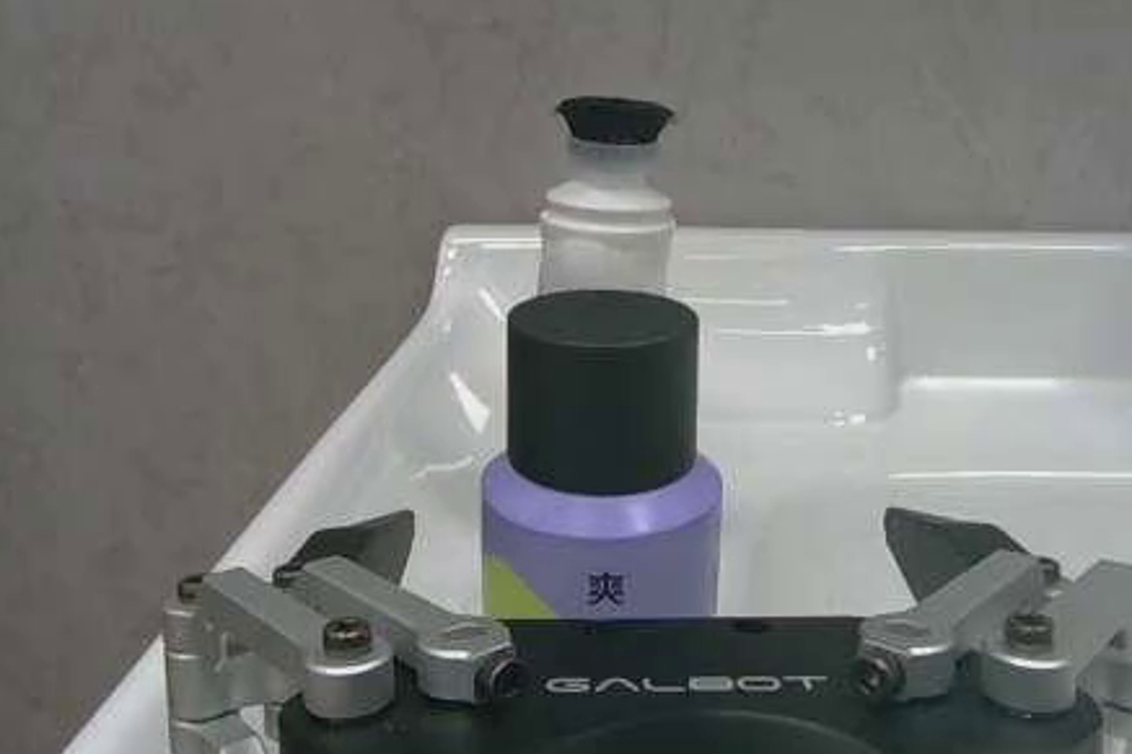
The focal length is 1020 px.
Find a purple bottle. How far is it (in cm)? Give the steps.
Location: (604, 501)
Opposite edges: (506, 454), (698, 454)
Size in pixels = 698 − 506 = 192 px
True size ≈ 3.4 cm
Distance = focal length × true size ÷ size in pixels = 1020 × 3.4 ÷ 192 = 18.1 cm
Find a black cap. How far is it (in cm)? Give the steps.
Location: (604, 361)
Opposite edges: (509, 392), (695, 392)
Size in pixels = 695 − 509 = 186 px
True size ≈ 3.2 cm
Distance = focal length × true size ÷ size in pixels = 1020 × 3.2 ÷ 186 = 17.5 cm
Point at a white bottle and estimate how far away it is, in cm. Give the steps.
Location: (604, 224)
Opposite edges: (547, 194), (664, 194)
Size in pixels = 664 − 547 = 117 px
True size ≈ 3.3 cm
Distance = focal length × true size ÷ size in pixels = 1020 × 3.3 ÷ 117 = 28.8 cm
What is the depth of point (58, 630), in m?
0.602
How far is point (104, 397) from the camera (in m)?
0.557
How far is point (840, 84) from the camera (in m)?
0.485
